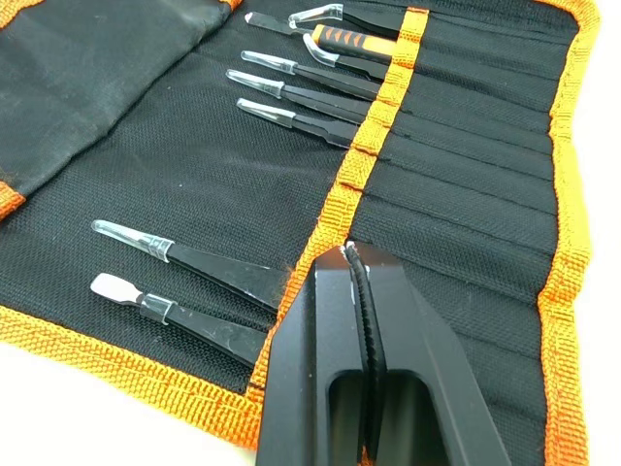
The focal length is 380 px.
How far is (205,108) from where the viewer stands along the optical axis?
136 mm

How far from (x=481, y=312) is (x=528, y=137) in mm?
76

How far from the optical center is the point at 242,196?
0.116 m

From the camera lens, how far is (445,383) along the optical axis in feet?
0.187

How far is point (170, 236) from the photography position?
108 millimetres

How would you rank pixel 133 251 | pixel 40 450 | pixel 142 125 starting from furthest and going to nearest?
pixel 142 125 > pixel 133 251 > pixel 40 450

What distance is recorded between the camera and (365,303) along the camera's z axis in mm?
68

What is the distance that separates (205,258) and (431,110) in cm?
10.0

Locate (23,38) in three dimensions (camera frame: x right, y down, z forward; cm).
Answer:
(-11.9, -8.0, 15.5)

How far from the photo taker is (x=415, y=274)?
0.104m

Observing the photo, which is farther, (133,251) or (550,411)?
(133,251)

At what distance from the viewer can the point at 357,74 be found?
154 mm

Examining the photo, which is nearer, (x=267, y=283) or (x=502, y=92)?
(x=267, y=283)

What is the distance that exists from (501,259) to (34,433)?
0.122 meters

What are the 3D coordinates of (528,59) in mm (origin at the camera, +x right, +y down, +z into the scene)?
(94, -73, 161)

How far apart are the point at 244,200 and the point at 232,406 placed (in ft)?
0.189

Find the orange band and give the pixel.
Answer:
(365, 160)

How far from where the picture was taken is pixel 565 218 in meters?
0.112
